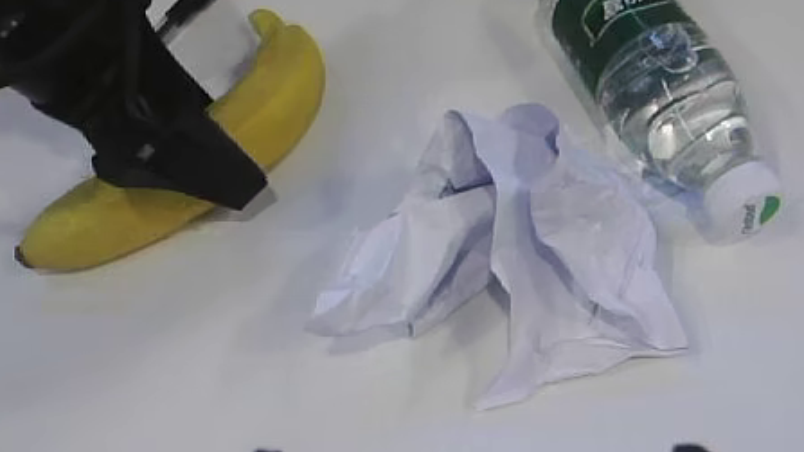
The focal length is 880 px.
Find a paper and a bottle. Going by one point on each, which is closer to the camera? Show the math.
Paper: pixel (506, 204), depth ≈ 34.9 cm
Bottle: pixel (666, 92), depth ≈ 39.7 cm
Depths: 34.9 < 39.7
Closer: paper
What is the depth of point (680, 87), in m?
0.40
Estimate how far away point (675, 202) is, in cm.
42.4
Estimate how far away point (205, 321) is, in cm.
41.7
